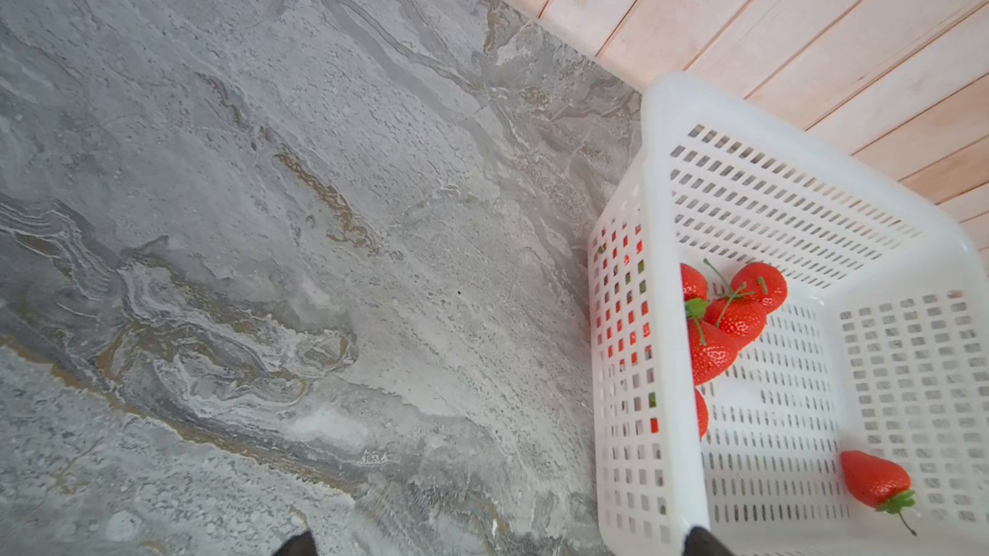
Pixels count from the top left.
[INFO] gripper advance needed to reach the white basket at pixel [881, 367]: 8.9 inches
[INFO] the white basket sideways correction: 12.5 inches right
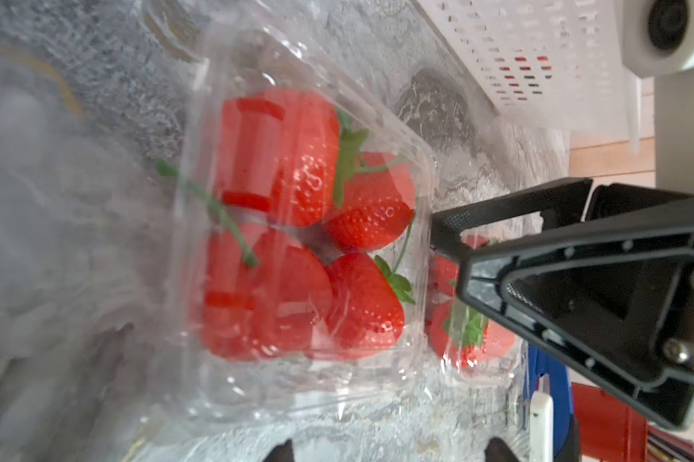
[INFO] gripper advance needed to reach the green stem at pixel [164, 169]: 1.6 inches
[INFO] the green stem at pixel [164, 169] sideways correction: 2.6 inches left
